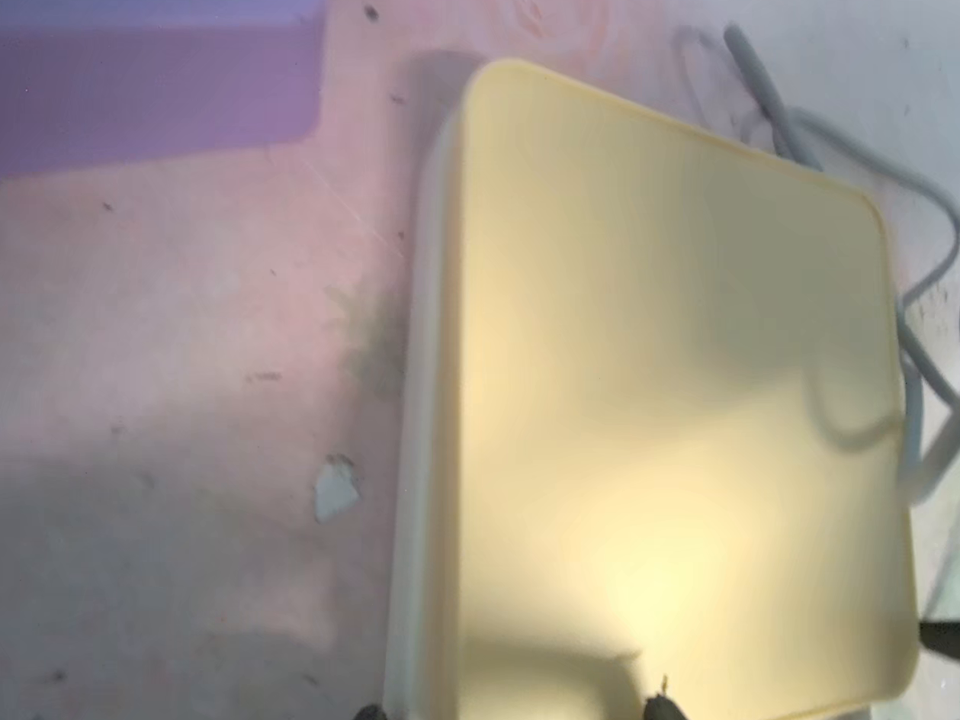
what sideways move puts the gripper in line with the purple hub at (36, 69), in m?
0.07 meters left

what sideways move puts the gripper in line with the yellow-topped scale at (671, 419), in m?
0.03 meters right

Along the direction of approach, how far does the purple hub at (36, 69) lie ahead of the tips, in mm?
25 millimeters

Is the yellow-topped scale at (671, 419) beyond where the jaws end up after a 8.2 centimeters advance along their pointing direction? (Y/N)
N

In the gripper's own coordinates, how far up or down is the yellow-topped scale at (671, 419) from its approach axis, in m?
0.04 meters up

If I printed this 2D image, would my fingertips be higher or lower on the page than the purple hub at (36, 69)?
lower

